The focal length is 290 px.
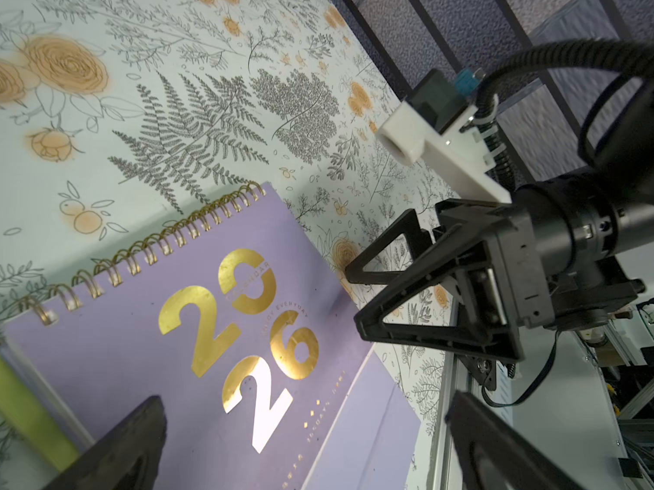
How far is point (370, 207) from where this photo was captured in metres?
0.34

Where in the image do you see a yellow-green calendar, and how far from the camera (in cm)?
(19, 409), 9.8 cm

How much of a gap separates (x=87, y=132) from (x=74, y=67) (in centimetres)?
4.4

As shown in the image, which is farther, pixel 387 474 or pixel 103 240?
pixel 387 474

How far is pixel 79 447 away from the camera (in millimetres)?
103

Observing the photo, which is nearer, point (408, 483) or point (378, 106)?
point (408, 483)

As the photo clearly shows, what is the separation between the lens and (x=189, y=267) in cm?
14.5

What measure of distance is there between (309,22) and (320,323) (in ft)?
1.38

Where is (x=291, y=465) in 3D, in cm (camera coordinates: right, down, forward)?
(-1.8, 10.4, 14.9)

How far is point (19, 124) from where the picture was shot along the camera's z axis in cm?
13.8

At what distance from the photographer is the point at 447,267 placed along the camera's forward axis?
6.22 inches

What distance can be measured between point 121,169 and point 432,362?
1.030 ft

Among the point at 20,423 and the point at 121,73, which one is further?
the point at 121,73

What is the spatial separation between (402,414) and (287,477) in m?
0.12

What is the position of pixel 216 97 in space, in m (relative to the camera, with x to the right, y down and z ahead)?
(-0.094, -0.117, 0.241)

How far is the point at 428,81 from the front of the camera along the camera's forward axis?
0.18 m

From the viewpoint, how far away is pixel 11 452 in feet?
0.34

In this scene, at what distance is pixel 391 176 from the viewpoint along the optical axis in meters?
0.41
